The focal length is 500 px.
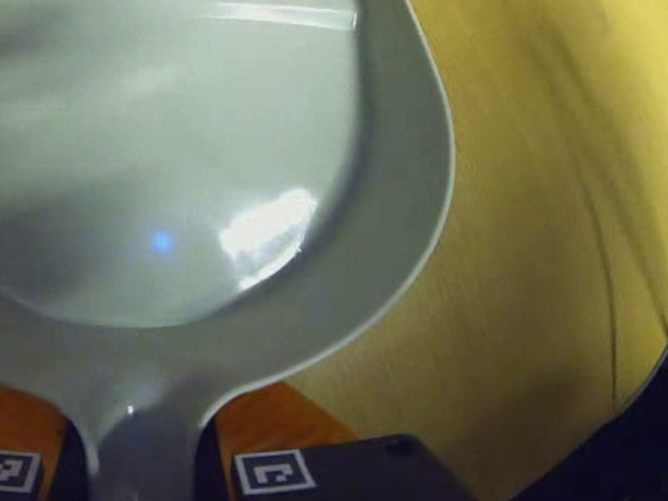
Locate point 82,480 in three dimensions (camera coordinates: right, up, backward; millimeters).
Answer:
(-48, -60, -86)

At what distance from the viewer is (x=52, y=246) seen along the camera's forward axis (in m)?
0.125

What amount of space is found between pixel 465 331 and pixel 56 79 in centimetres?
19.6

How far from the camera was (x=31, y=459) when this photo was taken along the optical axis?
68 millimetres

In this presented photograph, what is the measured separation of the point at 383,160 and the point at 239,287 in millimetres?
66

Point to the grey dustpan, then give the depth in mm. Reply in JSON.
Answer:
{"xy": [123, 138], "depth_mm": 133}

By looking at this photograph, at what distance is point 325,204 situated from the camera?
160 millimetres

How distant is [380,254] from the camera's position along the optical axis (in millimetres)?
147

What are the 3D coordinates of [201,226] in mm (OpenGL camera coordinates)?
(-40, 8, -144)

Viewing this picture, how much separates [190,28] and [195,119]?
0.035 metres

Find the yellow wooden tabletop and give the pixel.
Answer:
[533, 78]

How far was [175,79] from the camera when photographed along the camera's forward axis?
0.138m

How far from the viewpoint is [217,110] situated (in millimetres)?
145

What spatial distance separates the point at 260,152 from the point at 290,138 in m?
0.012

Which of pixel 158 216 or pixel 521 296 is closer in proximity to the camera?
pixel 158 216

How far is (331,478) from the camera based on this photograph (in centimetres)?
8.0

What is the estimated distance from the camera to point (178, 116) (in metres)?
0.140

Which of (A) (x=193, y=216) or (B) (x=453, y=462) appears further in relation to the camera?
(B) (x=453, y=462)

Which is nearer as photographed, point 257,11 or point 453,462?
point 257,11
